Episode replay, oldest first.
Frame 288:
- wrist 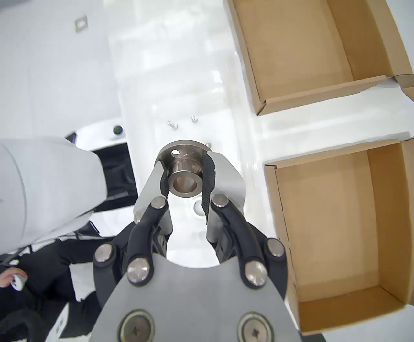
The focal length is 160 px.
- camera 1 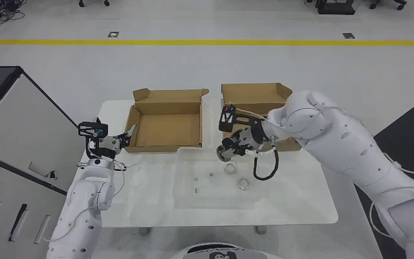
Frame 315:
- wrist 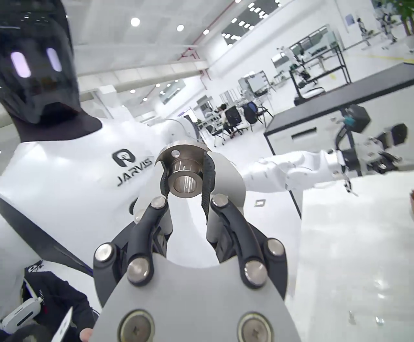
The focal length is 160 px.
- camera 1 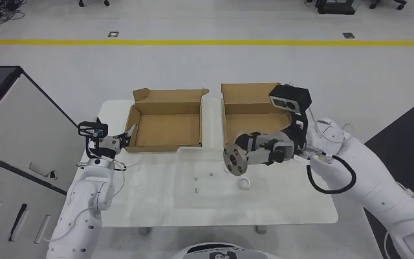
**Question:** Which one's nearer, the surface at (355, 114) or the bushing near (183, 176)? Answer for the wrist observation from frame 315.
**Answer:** bushing near (183, 176)

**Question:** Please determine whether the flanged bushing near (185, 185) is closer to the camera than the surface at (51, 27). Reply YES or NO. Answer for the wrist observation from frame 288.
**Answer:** YES

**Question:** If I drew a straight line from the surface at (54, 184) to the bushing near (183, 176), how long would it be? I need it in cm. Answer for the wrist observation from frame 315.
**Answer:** 19.7

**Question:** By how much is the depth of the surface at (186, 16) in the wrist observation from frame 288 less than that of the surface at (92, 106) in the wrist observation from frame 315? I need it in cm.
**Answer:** 388.0

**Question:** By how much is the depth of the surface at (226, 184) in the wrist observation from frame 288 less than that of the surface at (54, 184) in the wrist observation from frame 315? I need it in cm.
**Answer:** 10.6

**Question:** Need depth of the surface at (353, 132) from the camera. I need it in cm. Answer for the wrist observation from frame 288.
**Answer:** 28.4

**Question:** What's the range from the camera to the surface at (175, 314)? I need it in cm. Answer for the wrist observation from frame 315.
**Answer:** 4.7

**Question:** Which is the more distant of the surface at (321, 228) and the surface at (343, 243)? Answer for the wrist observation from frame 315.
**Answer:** surface at (321, 228)

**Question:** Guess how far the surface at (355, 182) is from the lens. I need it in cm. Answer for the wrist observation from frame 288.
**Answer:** 28.5

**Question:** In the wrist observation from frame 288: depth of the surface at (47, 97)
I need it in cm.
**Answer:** 117.6

